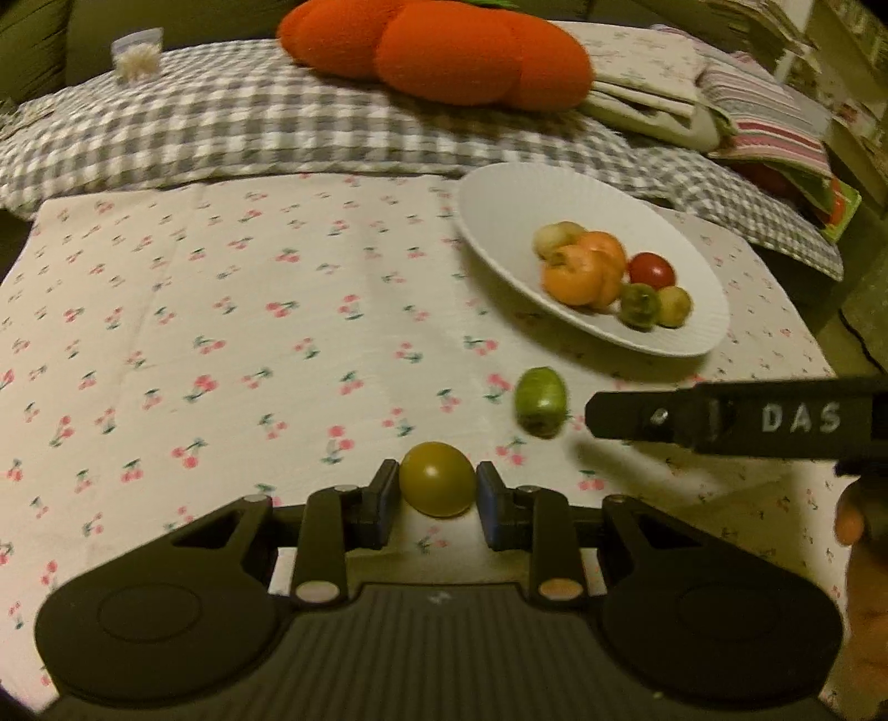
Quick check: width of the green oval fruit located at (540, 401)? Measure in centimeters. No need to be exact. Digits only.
3

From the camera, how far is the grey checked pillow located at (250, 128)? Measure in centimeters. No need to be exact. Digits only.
28

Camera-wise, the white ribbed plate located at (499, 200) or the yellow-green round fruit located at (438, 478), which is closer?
yellow-green round fruit

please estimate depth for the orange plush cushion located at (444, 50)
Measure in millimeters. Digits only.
267

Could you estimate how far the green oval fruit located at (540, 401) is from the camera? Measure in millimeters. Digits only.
188

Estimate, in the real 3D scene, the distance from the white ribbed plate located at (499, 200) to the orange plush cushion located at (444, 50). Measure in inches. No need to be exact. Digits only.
6

